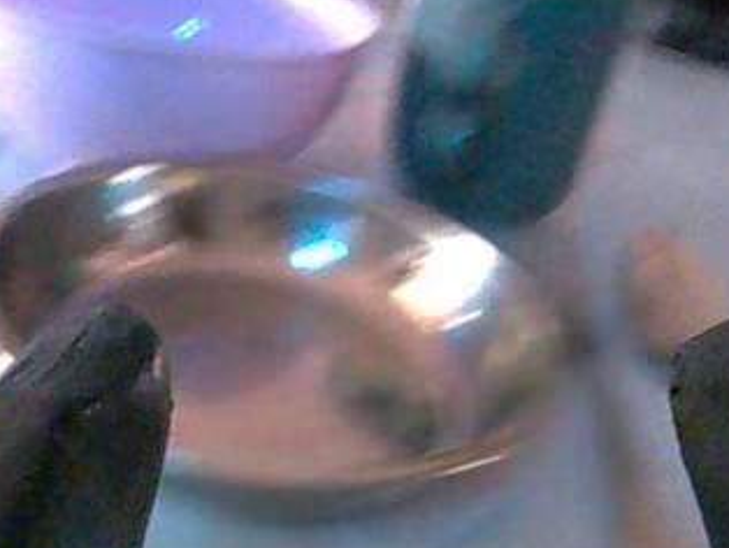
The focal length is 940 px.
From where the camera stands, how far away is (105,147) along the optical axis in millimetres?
264

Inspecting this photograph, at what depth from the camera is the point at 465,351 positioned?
9.92 inches

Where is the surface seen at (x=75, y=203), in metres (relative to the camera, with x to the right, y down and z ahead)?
(-0.073, -0.018, 0.239)

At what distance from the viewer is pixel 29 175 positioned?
0.309 metres

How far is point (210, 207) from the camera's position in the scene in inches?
10.09

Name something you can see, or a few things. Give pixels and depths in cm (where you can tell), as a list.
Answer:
- steel bowl (282, 330): 24.8 cm
- purple bowl (154, 33)
- dark teal cup (502, 70): 30.4 cm
- wooden utensil (674, 293): 32.1 cm

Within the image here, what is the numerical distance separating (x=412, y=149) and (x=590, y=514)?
6.36 inches

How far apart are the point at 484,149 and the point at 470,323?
82 mm

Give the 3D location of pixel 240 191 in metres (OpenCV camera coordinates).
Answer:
(-0.034, -0.022, 0.257)

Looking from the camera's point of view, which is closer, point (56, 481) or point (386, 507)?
point (56, 481)

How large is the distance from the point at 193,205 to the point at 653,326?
0.149 meters

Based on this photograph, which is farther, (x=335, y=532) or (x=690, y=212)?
(x=690, y=212)

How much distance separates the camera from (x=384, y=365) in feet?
0.806

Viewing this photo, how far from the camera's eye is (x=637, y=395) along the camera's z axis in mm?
261

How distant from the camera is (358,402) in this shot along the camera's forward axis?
233mm

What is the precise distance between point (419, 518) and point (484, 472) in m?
0.024

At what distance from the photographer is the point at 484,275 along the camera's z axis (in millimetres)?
259

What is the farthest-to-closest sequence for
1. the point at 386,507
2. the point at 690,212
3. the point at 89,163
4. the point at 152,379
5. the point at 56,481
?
the point at 690,212
the point at 89,163
the point at 386,507
the point at 152,379
the point at 56,481
